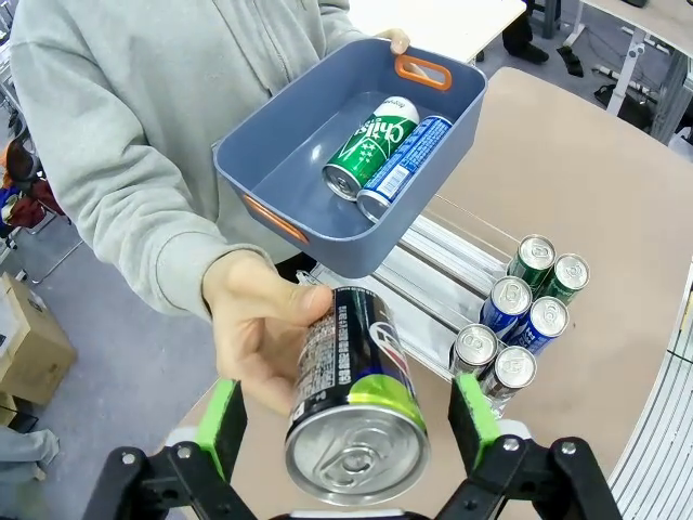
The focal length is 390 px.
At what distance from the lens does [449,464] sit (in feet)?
1.609

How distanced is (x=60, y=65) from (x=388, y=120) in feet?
1.248

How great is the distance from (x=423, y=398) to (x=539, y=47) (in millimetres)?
2808

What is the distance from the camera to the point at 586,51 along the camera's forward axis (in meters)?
2.241

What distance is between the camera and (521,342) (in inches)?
18.87

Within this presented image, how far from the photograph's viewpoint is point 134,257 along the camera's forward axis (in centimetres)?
33.4

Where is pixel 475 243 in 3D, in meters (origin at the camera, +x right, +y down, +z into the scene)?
(0.220, -0.034, 0.645)

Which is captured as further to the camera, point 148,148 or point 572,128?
point 572,128

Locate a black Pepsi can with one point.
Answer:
(352, 379)

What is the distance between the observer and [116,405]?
1.499 m

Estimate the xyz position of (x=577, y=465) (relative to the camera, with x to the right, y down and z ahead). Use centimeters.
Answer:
(6.0, 5.3, 7.9)

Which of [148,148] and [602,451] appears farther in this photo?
[602,451]

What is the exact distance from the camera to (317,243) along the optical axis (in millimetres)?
338

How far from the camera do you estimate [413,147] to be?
0.386 metres

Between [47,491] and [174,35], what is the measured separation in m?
2.170

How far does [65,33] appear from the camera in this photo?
0.287 m

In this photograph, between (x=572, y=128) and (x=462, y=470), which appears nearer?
(x=462, y=470)

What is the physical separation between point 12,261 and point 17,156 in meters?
1.008
